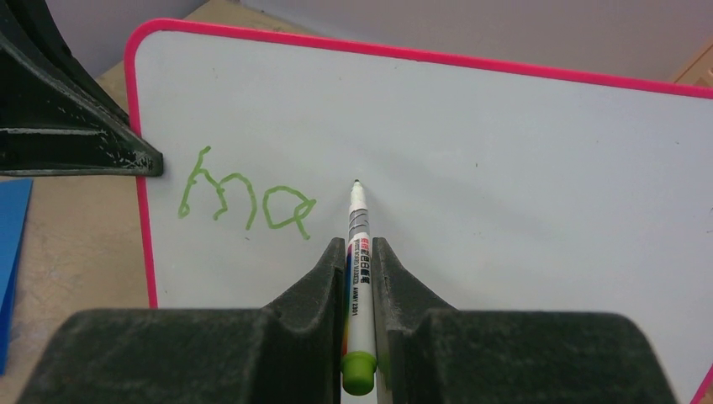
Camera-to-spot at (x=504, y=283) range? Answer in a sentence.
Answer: The depth of the spot at (x=504, y=283) is 25.0 centimeters.
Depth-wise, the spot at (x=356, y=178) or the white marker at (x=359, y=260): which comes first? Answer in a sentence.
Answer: The spot at (x=356, y=178) and the white marker at (x=359, y=260) differ in depth, and the closer of them is the white marker at (x=359, y=260).
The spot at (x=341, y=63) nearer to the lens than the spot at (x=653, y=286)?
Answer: yes
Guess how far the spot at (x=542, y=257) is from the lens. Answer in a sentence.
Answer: The z-distance from the camera to the spot at (x=542, y=257) is 24.2 centimeters.
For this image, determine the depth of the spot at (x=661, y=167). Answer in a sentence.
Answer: The range from the camera to the spot at (x=661, y=167) is 21.9 centimeters.
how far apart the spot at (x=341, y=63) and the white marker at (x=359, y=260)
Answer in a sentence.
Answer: The 3D distance between the spot at (x=341, y=63) and the white marker at (x=359, y=260) comes to 12.1 centimeters.
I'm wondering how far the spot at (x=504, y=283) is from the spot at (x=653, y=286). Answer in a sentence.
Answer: As the crow flies, the spot at (x=653, y=286) to the spot at (x=504, y=283) is 10.4 centimeters.
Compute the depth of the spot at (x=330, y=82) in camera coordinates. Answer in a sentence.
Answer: Seen from the camera, the spot at (x=330, y=82) lies at a depth of 20.6 centimeters.
